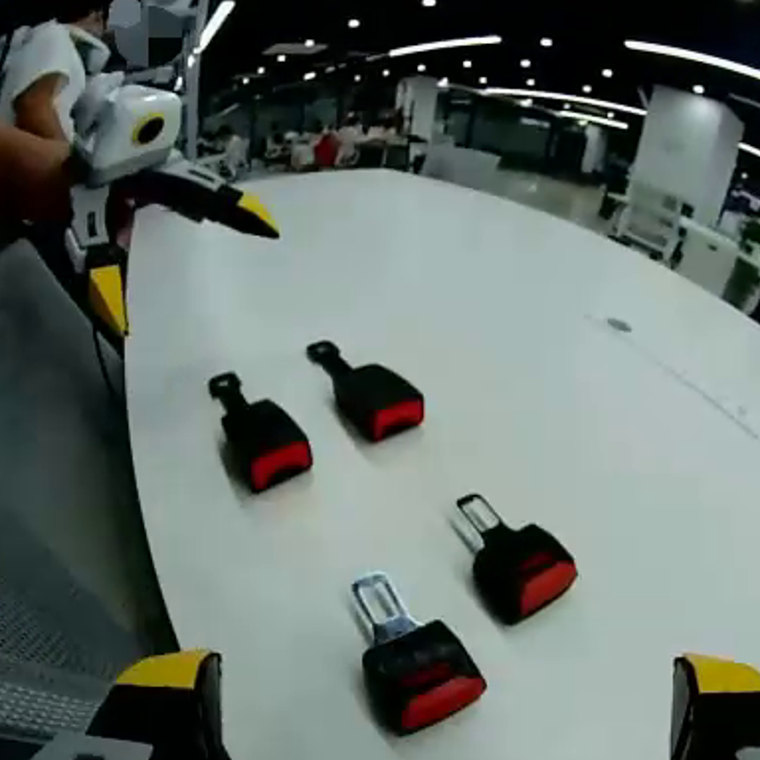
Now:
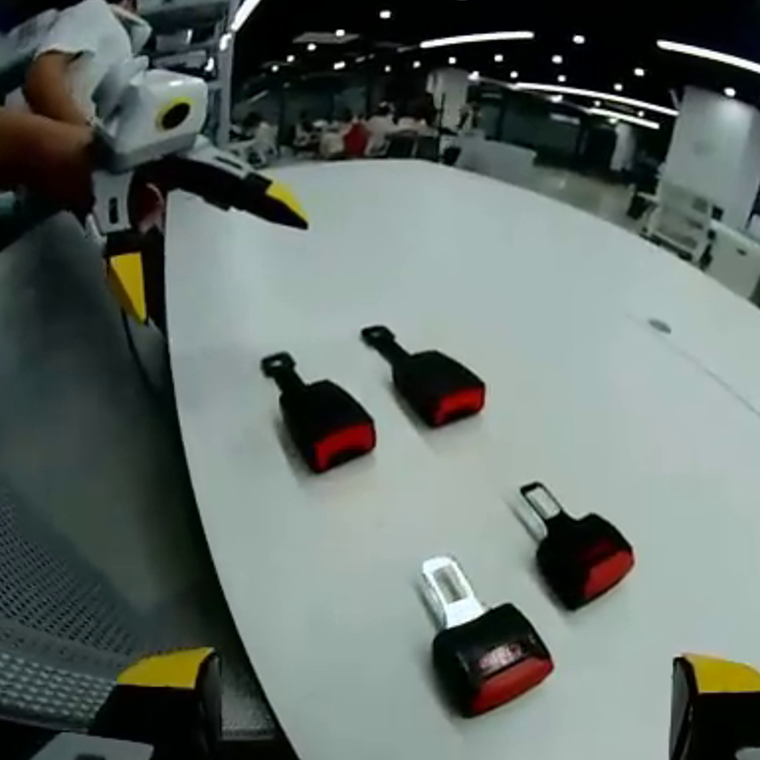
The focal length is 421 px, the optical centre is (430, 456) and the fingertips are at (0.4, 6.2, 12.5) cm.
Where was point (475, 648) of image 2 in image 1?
[405, 666]
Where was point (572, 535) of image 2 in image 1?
[509, 547]
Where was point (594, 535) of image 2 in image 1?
[532, 546]
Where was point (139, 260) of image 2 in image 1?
[117, 273]
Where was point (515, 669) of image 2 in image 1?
[445, 688]
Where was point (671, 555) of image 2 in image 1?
[626, 558]
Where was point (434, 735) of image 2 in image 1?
[369, 753]
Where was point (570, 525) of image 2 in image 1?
[509, 536]
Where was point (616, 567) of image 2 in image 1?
[556, 579]
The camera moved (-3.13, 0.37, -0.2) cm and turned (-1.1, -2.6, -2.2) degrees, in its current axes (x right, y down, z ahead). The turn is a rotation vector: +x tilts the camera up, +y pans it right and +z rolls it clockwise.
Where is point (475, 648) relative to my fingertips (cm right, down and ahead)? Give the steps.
Match in image 1: (405, 666)
Lens distortion: too large to triangulate
Estimated depth ≈ 18.8 cm
Right of the camera ≈ 2.2 cm
Down from the camera ≈ 9.3 cm
Offset = (right, down, depth) - fingertips = (2.2, 9.3, 18.8) - (0.4, 6.2, 12.5) = (1.8, 3.1, 6.3) cm
Would closing now pinch that exact spot? no
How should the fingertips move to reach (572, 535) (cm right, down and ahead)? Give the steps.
Match in image 1: (509, 547)
Lens distortion: too large to triangulate
Estimated depth ≈ 24.1 cm
Right of the camera ≈ 8.6 cm
Down from the camera ≈ 4.8 cm
Offset = (right, down, depth) - fingertips = (8.6, 4.8, 24.1) - (0.4, 6.2, 12.5) = (8.2, -1.4, 11.6) cm
Would closing now pinch that exact spot? no
